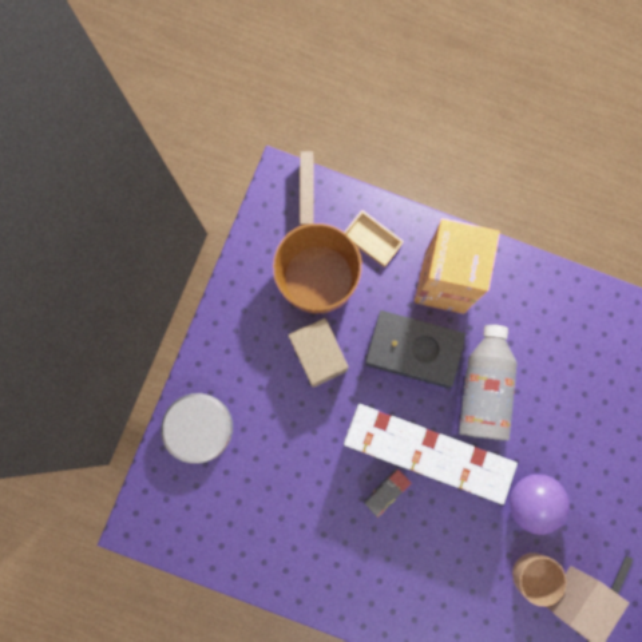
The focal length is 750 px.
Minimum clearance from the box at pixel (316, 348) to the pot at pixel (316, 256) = 1 cm
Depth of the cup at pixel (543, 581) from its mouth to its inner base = 4 cm
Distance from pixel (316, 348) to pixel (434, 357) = 15 cm
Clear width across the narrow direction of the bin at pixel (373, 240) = 4 cm
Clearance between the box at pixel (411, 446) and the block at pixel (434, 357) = 5 cm
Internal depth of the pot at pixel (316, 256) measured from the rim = 7 cm
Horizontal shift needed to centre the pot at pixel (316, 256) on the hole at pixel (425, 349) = 17 cm
